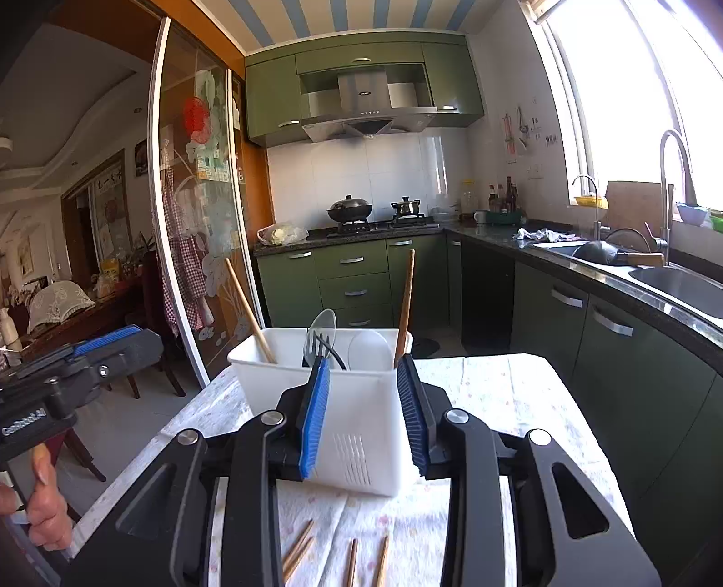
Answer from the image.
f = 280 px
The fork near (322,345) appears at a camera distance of 0.7 ft.
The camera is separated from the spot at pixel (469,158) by 6.9 ft.
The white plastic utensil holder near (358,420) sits 0.6 ft from the camera.
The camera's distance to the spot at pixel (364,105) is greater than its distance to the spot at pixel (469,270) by 1.0 ft.
